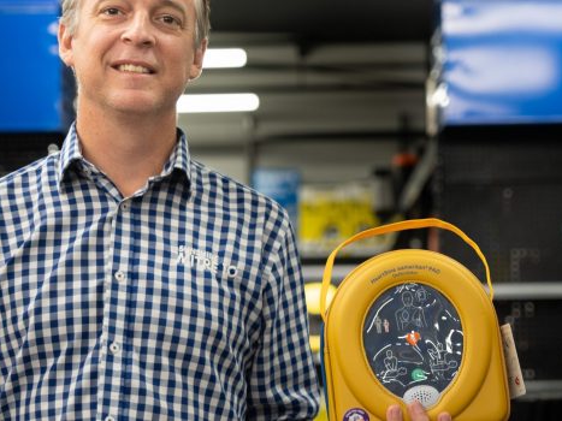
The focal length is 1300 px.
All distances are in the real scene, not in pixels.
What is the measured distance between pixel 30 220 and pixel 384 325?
57cm

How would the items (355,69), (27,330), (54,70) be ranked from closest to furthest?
1. (27,330)
2. (54,70)
3. (355,69)

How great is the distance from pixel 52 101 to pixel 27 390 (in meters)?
4.35

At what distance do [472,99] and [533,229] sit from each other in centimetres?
74

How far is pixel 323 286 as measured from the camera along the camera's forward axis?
2108 millimetres

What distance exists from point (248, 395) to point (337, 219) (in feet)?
30.8

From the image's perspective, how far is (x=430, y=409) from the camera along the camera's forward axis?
2005 mm

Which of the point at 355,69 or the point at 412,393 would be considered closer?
the point at 412,393

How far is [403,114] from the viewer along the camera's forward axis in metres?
13.0

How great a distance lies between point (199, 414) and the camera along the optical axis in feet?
6.38

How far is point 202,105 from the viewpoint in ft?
40.5

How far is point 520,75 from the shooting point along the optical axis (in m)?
6.42

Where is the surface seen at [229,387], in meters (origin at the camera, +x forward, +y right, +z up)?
(2.00, -0.08, -0.27)

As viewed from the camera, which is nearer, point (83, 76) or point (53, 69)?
point (83, 76)

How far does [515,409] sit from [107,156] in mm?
4534

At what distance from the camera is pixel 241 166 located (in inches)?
565

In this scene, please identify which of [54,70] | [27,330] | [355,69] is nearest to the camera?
[27,330]

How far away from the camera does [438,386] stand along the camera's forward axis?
79.5 inches

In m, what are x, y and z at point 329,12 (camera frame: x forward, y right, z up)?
(9.79, 0.36, 1.49)

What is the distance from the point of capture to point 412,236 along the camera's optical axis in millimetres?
10997

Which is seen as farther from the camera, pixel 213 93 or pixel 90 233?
pixel 213 93

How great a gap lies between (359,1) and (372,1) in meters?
0.10

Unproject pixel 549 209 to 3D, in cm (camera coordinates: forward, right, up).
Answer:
(658, 137, 0)
